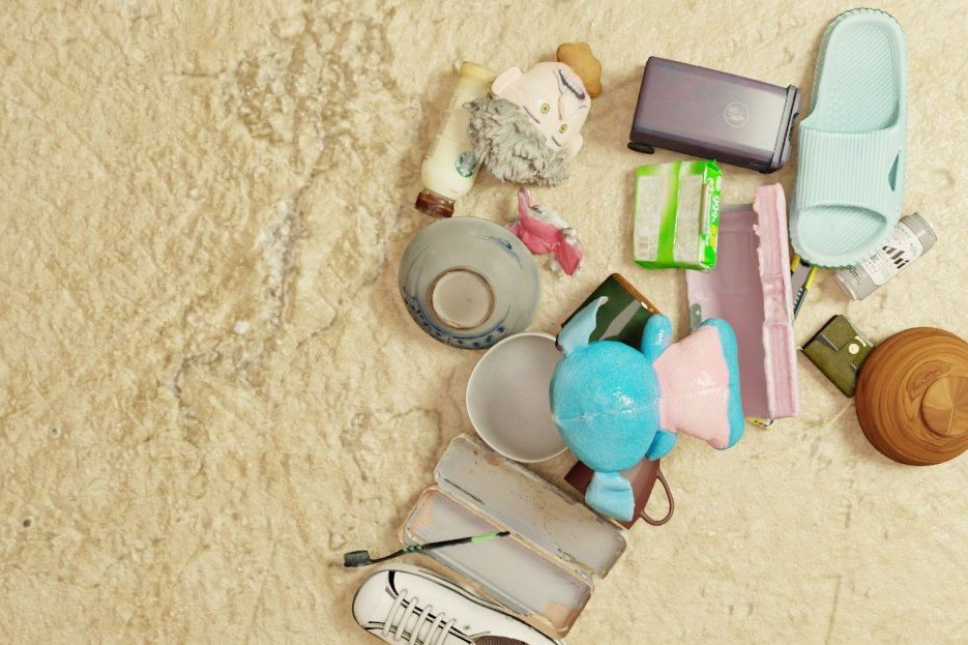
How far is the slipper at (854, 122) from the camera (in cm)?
95.6
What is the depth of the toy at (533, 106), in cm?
96.8
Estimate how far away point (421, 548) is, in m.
0.992
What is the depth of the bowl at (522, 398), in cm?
99.5
